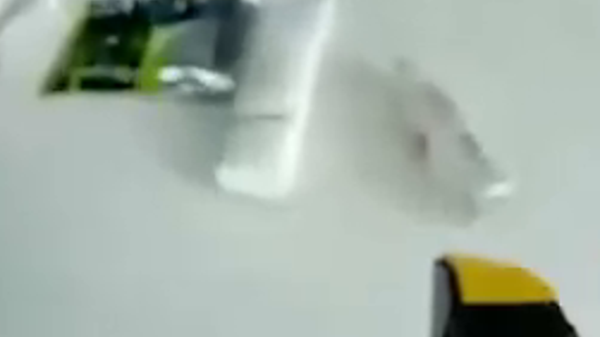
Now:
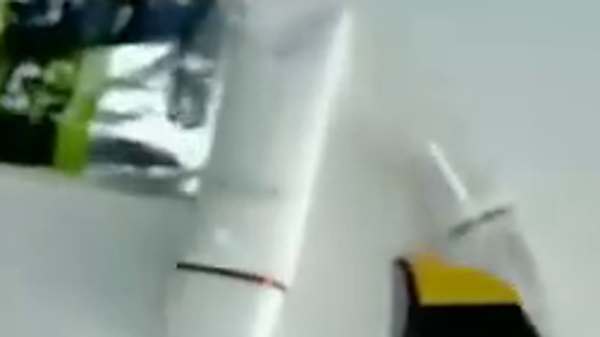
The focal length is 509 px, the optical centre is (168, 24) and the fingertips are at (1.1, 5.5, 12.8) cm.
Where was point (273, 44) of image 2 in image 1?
[283, 14]
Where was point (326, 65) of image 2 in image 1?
[318, 23]
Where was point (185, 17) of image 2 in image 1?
[226, 4]
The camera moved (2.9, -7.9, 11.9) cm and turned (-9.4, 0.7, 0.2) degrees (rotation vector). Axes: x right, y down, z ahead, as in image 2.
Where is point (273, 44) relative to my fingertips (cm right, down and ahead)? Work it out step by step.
In image 1: (283, 14)
Lens distortion: small
Without the rotation = (283, 14) rotated by (9.4, -0.7, -0.2) degrees = (278, -71)
Shift in y = -71 - 44 = -115 px
Pixels from centre = -71 - 24 = -95 px
Depth = (focal length * move down - pixels from centre * move ahead) / shift = (509 * (-7.9) - (-95) * 11.9) / (-115) = (-4021.1 - (-1130.5)) / (-115) = -2890.6 / (-115) = 25.1 cm
Right of the camera = (x - centre x) * depth / focal length = (273 - 168) * 25.1 / 509 = 5.2 cm
Down from the camera = (y - centre y) * depth / focal length = (44 - 24) * 25.1 / 509 = 1.0 cm
Offset = (right, down, depth) - fingertips = (5.2, 1.0, 25.1) - (1.1, 5.5, 12.8) = (4.1, -4.5, 12.3) cm
Is that point where the fingertips would close? no
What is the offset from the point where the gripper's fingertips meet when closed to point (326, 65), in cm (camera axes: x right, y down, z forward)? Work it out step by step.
In image 1: (318, 23)
Lens distortion: small
Without the rotation = (318, 23) rotated by (9.4, -0.7, -0.2) degrees = (313, -62)
Shift in y = -62 - 65 = -127 px
Pixels from centre = -62 - 24 = -86 px
Depth = (focal length * move down - pixels from centre * move ahead) / shift = (509 * (-7.9) - (-86) * 11.9) / (-127) = (-4021.1 - (-1023.4)) / (-127) = -2997.7 / (-127) = 23.6 cm
Right of the camera ≈ 7.6 cm
Down from the camera ≈ 2.0 cm
Offset = (right, down, depth) - fingertips = (7.6, 2.0, 23.6) - (1.1, 5.5, 12.8) = (6.5, -3.5, 10.8) cm
Is that point where the fingertips would close? no
